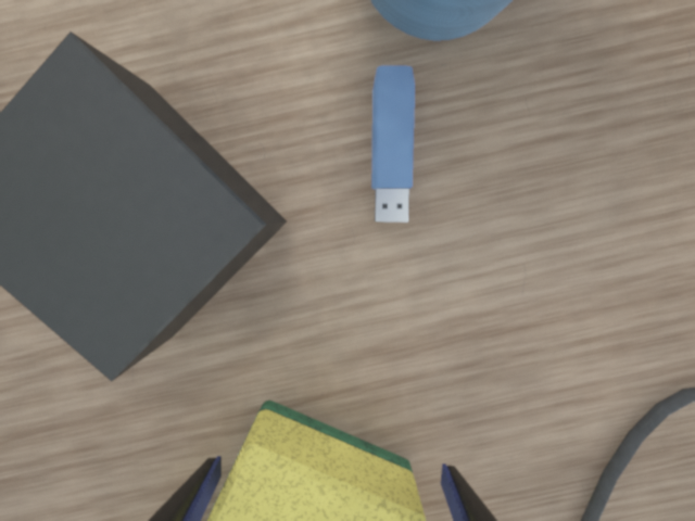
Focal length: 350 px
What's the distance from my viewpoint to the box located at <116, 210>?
approximately 9 cm

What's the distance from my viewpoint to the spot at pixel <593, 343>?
approximately 14 cm

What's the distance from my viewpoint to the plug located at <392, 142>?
approximately 12 cm

